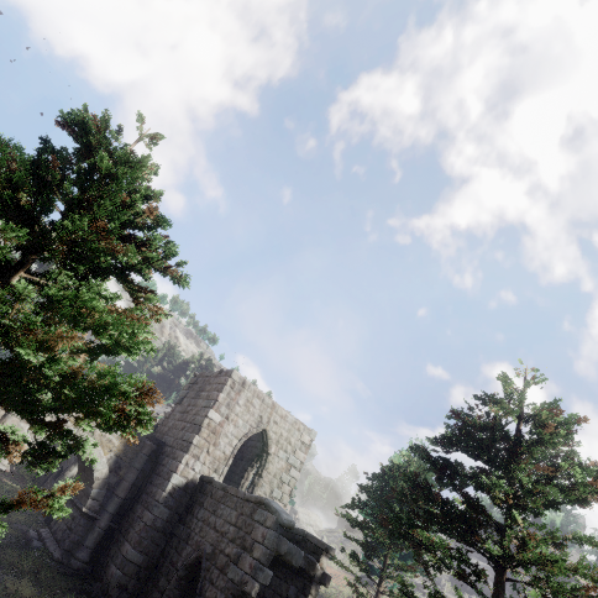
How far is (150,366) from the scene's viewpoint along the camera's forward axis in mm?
54459

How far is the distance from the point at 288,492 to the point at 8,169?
1833 cm

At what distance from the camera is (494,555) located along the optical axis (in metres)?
11.1

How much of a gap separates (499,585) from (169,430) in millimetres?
14391

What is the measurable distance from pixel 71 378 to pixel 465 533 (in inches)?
459

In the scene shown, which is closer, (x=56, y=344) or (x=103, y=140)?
(x=56, y=344)

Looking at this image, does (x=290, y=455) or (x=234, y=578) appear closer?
(x=234, y=578)

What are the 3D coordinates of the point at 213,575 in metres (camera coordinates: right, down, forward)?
(-2.81, 8.76, 12.82)

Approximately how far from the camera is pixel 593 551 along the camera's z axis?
69.5 meters

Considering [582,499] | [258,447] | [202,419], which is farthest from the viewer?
[258,447]

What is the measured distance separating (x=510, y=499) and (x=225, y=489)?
9631mm

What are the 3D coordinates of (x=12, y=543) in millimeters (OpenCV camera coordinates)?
(-12043, 10207, 15997)

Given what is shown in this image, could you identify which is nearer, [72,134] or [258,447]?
[72,134]

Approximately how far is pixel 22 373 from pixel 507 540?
1100 centimetres

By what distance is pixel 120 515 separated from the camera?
56.1ft

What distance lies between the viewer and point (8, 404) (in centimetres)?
560

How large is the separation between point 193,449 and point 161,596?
16.3ft

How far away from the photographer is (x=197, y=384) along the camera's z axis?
821 inches

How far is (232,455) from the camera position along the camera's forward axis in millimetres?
18040

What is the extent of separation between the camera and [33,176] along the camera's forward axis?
20.4 ft

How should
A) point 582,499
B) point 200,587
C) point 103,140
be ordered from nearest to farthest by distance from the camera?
point 103,140
point 582,499
point 200,587

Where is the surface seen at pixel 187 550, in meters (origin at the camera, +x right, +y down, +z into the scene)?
(-4.14, 9.09, 14.47)

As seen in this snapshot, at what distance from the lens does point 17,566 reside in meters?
13.5
